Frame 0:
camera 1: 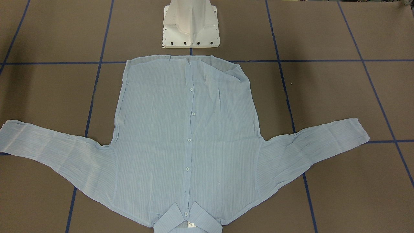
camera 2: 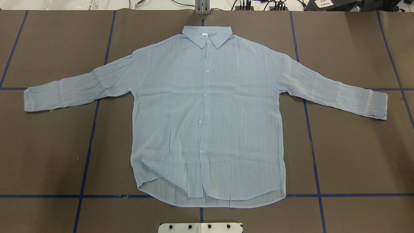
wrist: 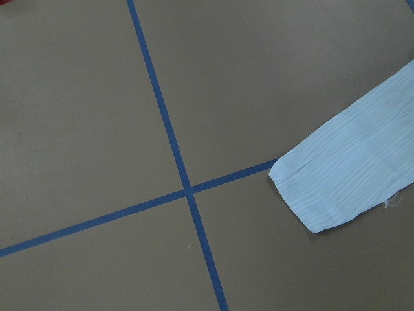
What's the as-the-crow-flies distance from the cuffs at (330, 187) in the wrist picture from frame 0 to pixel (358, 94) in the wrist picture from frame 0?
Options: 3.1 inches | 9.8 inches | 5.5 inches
5.5 inches
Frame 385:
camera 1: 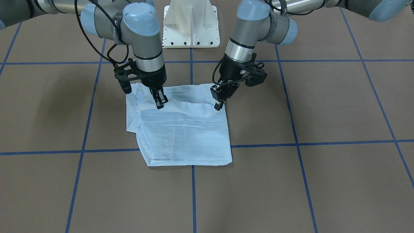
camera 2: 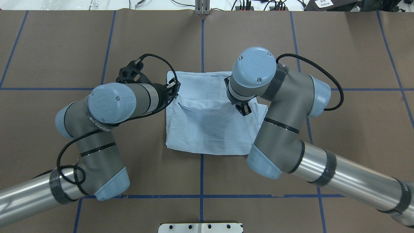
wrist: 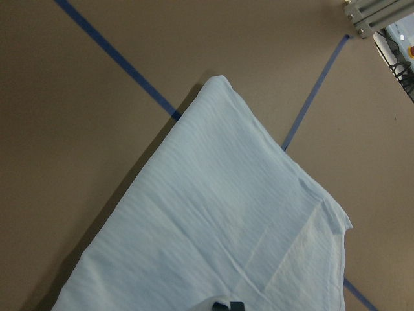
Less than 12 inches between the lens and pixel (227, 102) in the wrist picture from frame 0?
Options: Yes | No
No
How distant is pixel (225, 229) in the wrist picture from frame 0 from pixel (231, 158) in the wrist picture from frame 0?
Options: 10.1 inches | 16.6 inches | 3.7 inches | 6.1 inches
3.7 inches
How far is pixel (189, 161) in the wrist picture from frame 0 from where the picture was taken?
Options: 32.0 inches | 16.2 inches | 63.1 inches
16.2 inches
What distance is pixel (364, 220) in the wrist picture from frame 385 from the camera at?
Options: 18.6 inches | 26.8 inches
18.6 inches
